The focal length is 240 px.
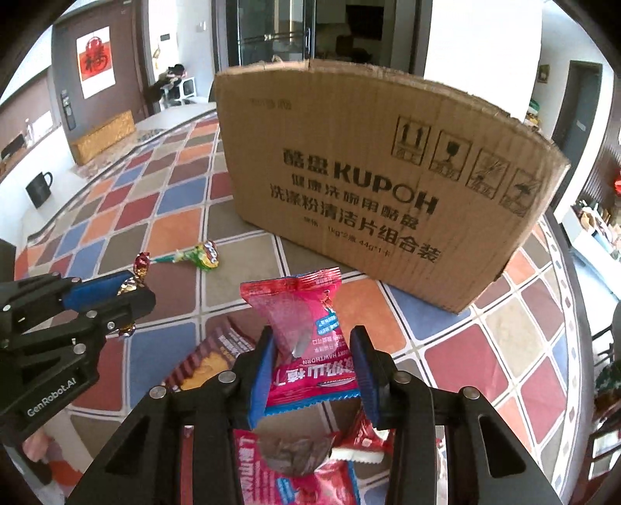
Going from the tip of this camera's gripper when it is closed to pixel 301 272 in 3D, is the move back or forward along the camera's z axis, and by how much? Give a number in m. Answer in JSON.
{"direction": "forward", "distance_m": 0.071}

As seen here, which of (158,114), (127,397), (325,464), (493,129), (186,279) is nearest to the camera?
(493,129)

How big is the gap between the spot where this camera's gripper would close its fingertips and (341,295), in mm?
63

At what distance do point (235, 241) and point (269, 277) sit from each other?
5.8 cm

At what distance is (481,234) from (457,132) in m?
0.06

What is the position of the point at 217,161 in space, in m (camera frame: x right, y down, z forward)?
(-0.154, -0.169, 0.335)

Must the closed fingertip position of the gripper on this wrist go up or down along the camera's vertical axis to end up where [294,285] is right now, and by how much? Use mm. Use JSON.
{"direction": "up", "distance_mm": 28}

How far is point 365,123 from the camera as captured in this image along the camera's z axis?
0.345ft

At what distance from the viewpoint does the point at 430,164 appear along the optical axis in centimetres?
10.3

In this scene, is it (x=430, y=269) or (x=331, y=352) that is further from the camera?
(x=430, y=269)

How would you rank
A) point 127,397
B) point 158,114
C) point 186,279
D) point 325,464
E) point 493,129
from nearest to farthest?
point 493,129, point 325,464, point 127,397, point 186,279, point 158,114

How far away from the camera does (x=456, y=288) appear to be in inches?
5.88

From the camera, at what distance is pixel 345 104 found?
102mm

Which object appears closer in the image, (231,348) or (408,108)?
(408,108)

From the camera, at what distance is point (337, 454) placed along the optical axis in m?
0.10

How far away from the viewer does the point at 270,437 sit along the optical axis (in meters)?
0.12

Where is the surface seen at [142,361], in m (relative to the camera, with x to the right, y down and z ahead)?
(-0.135, 0.073, 0.142)

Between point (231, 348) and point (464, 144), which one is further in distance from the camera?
point (231, 348)

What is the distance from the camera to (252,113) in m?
0.13

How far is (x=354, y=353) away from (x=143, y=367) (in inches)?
6.35

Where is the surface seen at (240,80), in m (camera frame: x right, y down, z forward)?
(-0.048, -0.123, 0.116)

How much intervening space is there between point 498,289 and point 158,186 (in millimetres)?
464

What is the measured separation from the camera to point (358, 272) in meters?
0.20

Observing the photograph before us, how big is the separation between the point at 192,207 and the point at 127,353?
0.606 feet

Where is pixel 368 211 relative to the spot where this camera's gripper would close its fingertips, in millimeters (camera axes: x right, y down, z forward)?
(33, -72, 18)

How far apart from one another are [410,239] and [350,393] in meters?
0.10

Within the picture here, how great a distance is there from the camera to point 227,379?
7.0 centimetres
